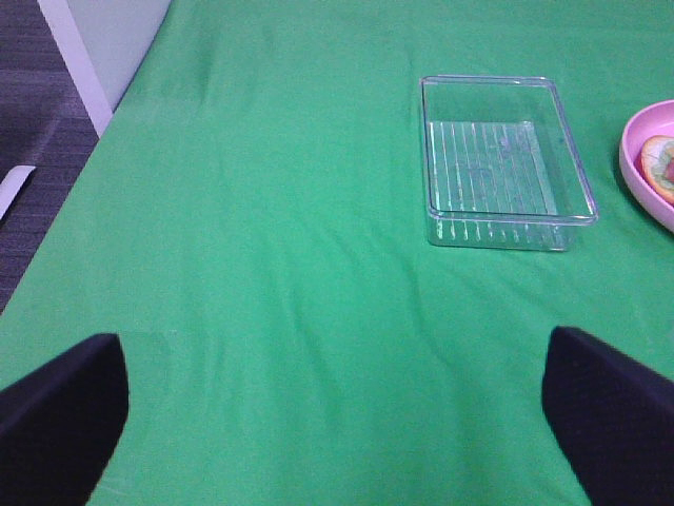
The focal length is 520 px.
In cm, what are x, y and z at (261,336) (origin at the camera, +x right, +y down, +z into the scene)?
(-5.6, 8.2, 39.8)

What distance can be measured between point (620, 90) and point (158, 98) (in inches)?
20.74

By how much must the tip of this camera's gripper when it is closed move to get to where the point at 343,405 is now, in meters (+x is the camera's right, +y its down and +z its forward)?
(0.006, 0.091, 0.243)

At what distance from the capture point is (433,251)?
17.76 inches

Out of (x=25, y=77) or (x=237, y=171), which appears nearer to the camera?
(x=237, y=171)

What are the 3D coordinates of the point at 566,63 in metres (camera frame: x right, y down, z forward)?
(0.280, -0.201, 0.636)

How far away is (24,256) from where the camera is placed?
138.1 centimetres

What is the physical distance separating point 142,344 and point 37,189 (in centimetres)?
137.5

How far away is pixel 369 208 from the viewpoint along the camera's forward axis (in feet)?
1.59

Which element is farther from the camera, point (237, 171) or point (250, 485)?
point (237, 171)

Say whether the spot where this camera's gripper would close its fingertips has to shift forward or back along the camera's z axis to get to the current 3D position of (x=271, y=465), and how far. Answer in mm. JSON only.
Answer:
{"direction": "forward", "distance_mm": 219}

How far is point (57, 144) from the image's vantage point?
1.67 m

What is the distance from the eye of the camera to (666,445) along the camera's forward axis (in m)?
0.08

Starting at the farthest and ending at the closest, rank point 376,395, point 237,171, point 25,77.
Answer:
point 25,77, point 237,171, point 376,395

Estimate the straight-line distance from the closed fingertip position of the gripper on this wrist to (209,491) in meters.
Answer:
0.26

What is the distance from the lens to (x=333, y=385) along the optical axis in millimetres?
374

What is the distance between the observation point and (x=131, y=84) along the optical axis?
616mm

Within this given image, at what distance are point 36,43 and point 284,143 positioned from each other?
198.5 cm

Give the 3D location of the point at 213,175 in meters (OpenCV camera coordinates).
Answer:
(-0.120, -0.053, 0.512)

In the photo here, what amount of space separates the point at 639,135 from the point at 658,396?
0.52 m

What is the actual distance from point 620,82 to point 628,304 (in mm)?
315

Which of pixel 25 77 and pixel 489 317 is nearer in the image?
pixel 489 317

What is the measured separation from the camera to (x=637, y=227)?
47.0cm

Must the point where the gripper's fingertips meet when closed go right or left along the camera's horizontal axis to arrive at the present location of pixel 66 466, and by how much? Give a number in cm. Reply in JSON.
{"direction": "left", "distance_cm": 4.9}

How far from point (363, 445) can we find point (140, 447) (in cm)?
14.8

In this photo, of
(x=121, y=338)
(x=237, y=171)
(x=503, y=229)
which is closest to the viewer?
(x=121, y=338)

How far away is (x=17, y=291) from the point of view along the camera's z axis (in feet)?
1.39
